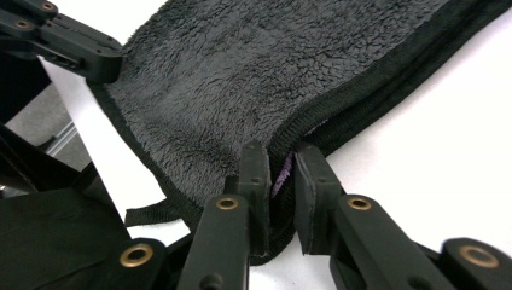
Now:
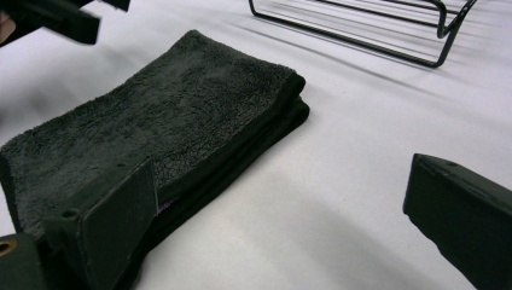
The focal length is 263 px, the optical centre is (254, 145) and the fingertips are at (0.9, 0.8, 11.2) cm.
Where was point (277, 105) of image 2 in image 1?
out of view
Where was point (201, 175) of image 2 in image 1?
[377, 78]
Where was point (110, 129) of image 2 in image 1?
[223, 35]
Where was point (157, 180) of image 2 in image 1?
[319, 82]
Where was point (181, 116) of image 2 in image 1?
[324, 6]
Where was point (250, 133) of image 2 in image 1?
[446, 21]
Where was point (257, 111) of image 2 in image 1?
out of view
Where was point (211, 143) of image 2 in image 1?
[386, 37]
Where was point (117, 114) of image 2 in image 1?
[226, 13]
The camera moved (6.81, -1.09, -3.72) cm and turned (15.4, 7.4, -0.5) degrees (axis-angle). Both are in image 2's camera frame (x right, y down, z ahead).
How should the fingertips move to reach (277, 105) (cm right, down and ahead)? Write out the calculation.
Same point in image 1: out of view, so can't triangulate
Depth: about 17.8 cm
Right of the camera = (x - centre x) * depth / focal length = (277 - 254) * 17.8 / 263 = 1.6 cm
Down from the camera = (y - centre y) * depth / focal length = (105 - 145) * 17.8 / 263 = -2.7 cm
From the fingertips = (right, down, depth) - fingertips = (1.6, -2.7, 17.8) - (0.9, 0.8, 11.2) = (0.7, -3.5, 6.6) cm
Would the fingertips close on that exact spot? no
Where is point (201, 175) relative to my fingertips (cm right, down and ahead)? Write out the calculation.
Same point in image 1: (377, 78)
Lens distortion: small
Without the rotation = (377, 78) rotated by (-15.4, -7.4, 0.5) degrees = (335, 152)
Shift in x = 335 - 201 = 134 px
Pixels from centre = 335 - 254 = 81 px
Depth = (focal length * move right - pixels from centre * move ahead) / shift = (263 * 6.81 - 81 * (-3.72)) / 134 = (1791.03 - (-301.32)) / 134 = 2092.35 / 134 = 15.6 cm
Right of the camera = (x - centre x) * depth / focal length = (201 - 254) * 15.6 / 263 = -3.1 cm
Down from the camera = (y - centre y) * depth / focal length = (175 - 145) * 15.6 / 263 = 1.8 cm
From the fingertips = (right, down, depth) - fingertips = (-3.1, 1.8, 15.6) - (0.9, 0.8, 11.2) = (-4.0, 1.0, 4.4) cm
Would the fingertips close on that exact spot? no
